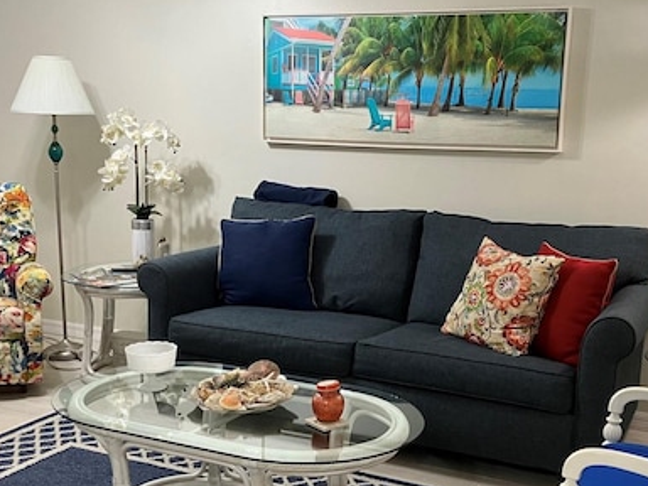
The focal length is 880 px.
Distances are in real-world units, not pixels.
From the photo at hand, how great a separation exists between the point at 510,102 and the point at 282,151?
1.24 m

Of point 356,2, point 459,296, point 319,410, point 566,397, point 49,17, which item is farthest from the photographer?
point 49,17

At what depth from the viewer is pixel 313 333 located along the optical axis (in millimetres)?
3631

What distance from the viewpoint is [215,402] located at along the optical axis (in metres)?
2.67

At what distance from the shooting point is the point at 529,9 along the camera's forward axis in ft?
13.1

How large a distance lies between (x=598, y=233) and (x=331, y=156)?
1455 millimetres

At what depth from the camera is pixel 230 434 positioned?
2548mm

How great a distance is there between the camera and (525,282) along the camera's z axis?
3.37m

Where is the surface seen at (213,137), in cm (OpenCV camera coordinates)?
(-60, -57, 484)

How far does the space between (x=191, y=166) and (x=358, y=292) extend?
55.5 inches

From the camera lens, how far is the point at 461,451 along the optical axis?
11.0ft

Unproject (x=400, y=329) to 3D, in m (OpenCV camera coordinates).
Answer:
(0.33, 0.37, 3.70)

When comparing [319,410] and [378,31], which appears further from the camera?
[378,31]

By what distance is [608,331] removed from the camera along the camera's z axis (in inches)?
119

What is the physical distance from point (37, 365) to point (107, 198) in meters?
1.28

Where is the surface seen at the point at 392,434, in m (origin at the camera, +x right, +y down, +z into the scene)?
(0.20, 0.57, 2.55)

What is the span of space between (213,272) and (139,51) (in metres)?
1.51

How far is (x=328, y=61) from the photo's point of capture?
14.6 feet

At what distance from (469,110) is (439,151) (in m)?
0.25

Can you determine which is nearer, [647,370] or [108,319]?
[647,370]

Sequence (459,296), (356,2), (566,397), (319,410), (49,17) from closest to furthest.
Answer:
(319,410) < (566,397) < (459,296) < (356,2) < (49,17)

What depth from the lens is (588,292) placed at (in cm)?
332
